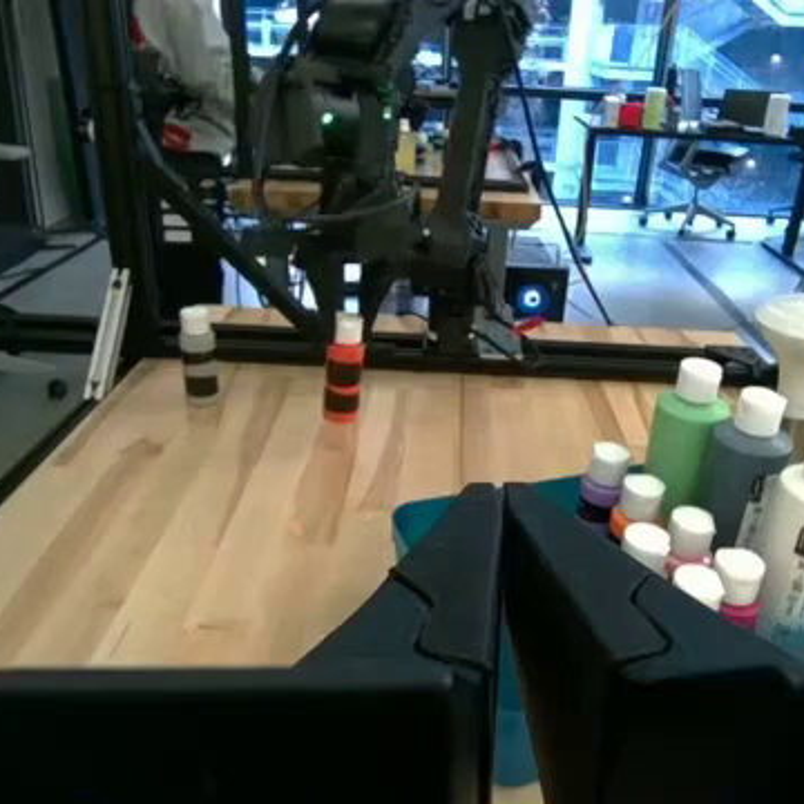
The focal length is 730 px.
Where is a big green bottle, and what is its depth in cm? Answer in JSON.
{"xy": [688, 412], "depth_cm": 48.2}
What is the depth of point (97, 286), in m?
3.08
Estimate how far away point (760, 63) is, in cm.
413.0
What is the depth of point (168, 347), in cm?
84.0
